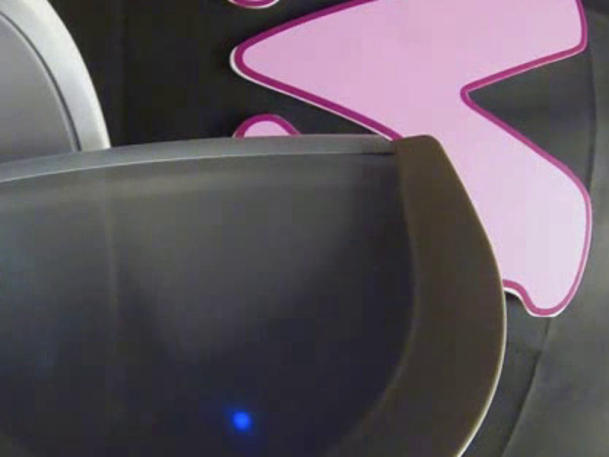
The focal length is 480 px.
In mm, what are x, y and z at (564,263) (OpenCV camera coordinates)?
(288, 25, 453)

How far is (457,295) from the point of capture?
0.463ft

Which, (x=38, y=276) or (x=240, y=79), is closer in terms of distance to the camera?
(x=38, y=276)

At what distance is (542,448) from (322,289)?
0.588m

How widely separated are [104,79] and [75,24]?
3.21 inches

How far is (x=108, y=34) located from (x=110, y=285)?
369mm

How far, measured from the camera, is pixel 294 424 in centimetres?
12.9

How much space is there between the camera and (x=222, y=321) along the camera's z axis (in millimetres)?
138

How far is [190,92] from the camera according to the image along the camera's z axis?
0.399m

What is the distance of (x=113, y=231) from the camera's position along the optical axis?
0.142 m

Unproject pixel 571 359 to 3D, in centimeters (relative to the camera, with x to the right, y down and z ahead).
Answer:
(35.2, 15.8, 50.2)

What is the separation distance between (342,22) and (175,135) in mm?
193

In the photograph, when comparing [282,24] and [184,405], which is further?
[282,24]

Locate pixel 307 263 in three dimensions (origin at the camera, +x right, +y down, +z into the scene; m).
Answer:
(0.001, 0.013, 0.150)

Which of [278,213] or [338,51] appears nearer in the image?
[278,213]

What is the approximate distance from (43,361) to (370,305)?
0.107 meters

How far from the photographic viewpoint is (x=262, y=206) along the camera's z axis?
15.4cm

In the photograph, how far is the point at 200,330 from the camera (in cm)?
13.5

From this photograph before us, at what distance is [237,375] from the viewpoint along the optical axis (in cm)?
13.2

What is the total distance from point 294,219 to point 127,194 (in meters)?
0.056

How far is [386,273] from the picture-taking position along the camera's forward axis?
0.509ft
